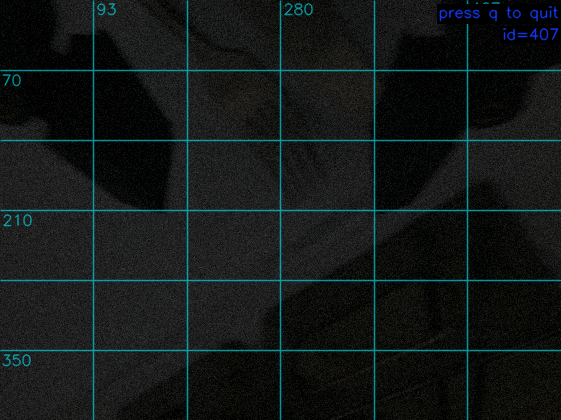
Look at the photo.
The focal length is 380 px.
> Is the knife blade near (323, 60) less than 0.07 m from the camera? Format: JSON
{"value": false}
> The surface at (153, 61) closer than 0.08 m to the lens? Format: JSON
{"value": false}
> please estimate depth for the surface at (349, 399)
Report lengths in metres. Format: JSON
{"value_m": 0.151}
